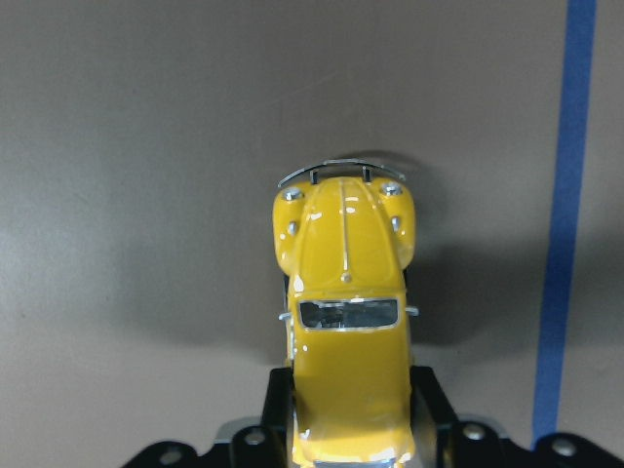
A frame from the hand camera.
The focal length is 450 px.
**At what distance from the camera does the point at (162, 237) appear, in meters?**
0.176

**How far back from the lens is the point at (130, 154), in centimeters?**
17.1

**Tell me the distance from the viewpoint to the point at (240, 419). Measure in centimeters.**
18.2

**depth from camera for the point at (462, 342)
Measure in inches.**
7.1

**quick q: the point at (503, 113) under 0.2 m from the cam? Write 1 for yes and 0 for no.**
1

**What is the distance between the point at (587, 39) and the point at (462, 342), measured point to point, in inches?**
4.7

